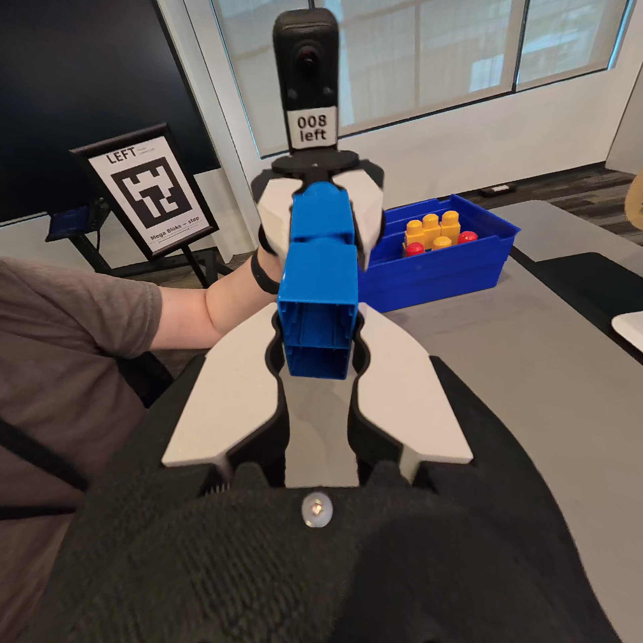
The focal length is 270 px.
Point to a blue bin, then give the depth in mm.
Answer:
(435,274), 423 mm

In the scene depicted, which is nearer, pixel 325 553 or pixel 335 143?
pixel 325 553

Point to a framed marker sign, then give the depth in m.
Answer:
[149,195], 0.780 m

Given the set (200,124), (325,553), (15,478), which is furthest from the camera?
(200,124)

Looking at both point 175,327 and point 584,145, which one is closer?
point 175,327

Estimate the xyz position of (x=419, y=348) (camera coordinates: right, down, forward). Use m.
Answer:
(0.035, 0.010, 0.098)

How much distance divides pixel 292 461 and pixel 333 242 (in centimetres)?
26.9

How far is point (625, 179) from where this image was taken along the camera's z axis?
89.68 inches

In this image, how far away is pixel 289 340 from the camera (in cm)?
12.0

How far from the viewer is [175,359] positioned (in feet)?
5.737

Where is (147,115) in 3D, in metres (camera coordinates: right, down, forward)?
(-0.735, -0.868, 1.138)

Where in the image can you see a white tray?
[630,330]

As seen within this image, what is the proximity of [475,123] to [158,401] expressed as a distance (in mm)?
3218

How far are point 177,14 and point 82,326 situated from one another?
105.28 inches

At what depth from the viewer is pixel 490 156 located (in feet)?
8.272

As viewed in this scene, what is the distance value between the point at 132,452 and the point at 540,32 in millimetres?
3487

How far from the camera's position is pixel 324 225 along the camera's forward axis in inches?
5.43

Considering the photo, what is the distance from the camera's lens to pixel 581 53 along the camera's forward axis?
84.36 inches

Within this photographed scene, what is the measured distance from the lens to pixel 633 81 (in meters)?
2.189

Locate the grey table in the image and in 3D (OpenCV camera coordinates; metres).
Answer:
[487, 365], at (0.213, 0.057, 0.346)

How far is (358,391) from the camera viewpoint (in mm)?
80
